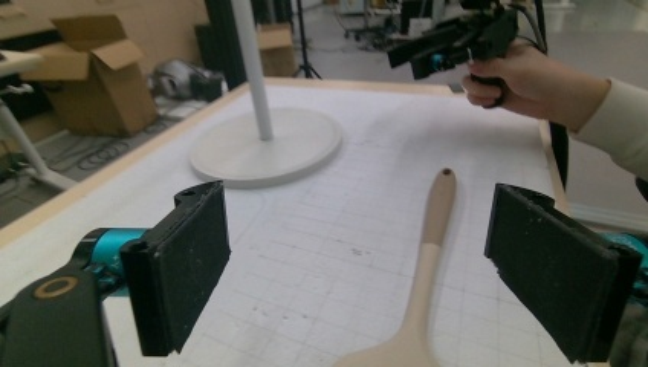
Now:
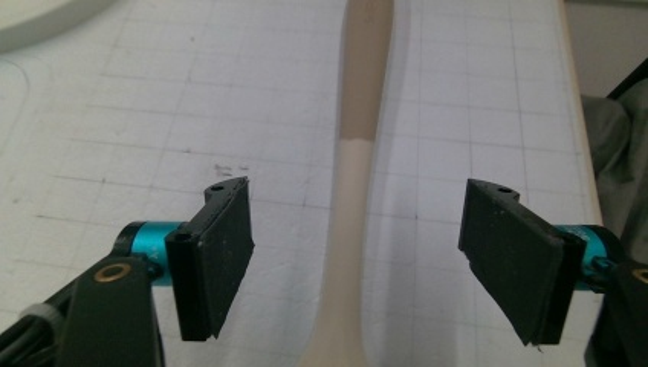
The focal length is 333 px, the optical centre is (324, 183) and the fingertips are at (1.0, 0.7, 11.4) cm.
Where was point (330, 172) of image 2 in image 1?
[415, 261]
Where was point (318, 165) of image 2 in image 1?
[408, 257]
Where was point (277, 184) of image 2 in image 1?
[385, 262]
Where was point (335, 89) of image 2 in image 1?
[420, 223]
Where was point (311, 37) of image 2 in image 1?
[409, 201]
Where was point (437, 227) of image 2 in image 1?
[478, 297]
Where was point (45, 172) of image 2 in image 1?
[266, 238]
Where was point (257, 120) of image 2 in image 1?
[377, 232]
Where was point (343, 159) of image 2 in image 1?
[422, 252]
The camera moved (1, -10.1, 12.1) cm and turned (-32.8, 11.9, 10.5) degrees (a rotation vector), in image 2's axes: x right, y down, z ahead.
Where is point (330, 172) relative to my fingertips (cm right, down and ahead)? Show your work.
In image 1: (415, 261)
Lens distortion: small
Corrected for the turn = (415, 261) rotated by (32.8, -11.9, -10.5) degrees = (339, 53)
Disparity in y = 53 - 172 = -119 px
Pixels from centre = 53 - 183 = -130 px
Depth = (focal length * move down - pixels from centre * move ahead) / disparity = (333 * (-10.1) - (-130) * 12.1) / (-119) = (-3363.3 - (-1573)) / (-119) = -1790.3 / (-119) = 15.0 cm
Right of the camera = (x - centre x) * depth / focal length = (330 - 324) * 15.0 / 333 = 0.3 cm
Down from the camera = (y - centre y) * depth / focal length = (172 - 183) * 15.0 / 333 = -0.5 cm
From the fingertips = (right, down, depth) - fingertips = (0.3, -0.5, 15.0) - (1.0, 0.7, 11.4) = (-0.7, -1.2, 3.6) cm
Is that point where the fingertips would close? no
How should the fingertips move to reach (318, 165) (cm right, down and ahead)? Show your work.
In image 1: (408, 257)
Lens distortion: small
Corrected for the turn = (408, 257) rotated by (32.8, -11.9, -10.5) degrees = (332, 50)
Disparity in y = 50 - 165 = -115 px
Pixels from centre = 50 - 183 = -133 px
Depth = (focal length * move down - pixels from centre * move ahead) / disparity = (333 * (-10.1) - (-133) * 12.1) / (-115) = (-3363.3 - (-1609.3)) / (-115) = -1754 / (-115) = 15.3 cm
Right of the camera = (x - centre x) * depth / focal length = (318 - 324) * 15.3 / 333 = -0.3 cm
Down from the camera = (y - centre y) * depth / focal length = (165 - 183) * 15.3 / 333 = -0.8 cm
From the fingertips = (right, down, depth) - fingertips = (-0.3, -0.8, 15.3) - (1.0, 0.7, 11.4) = (-1.3, -1.5, 3.9) cm
Is that point where the fingertips would close? no
